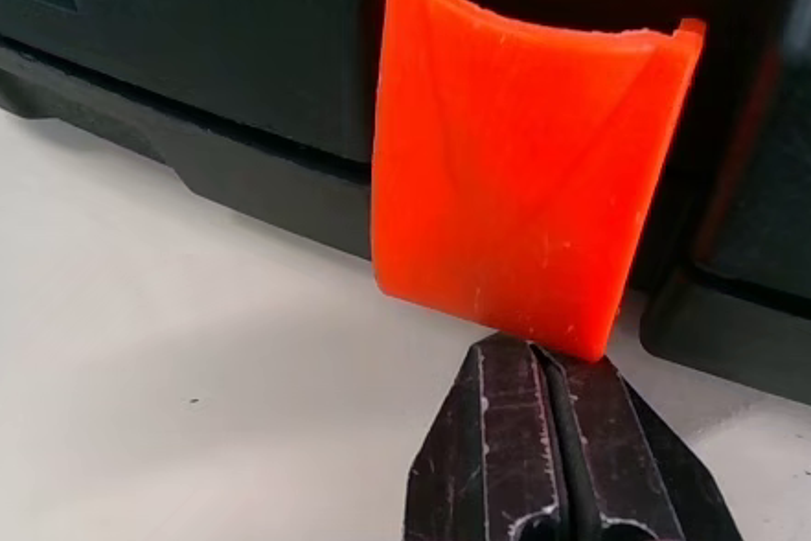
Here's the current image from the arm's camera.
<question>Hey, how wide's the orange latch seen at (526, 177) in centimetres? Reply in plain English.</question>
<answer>Just about 2.6 centimeters.</answer>
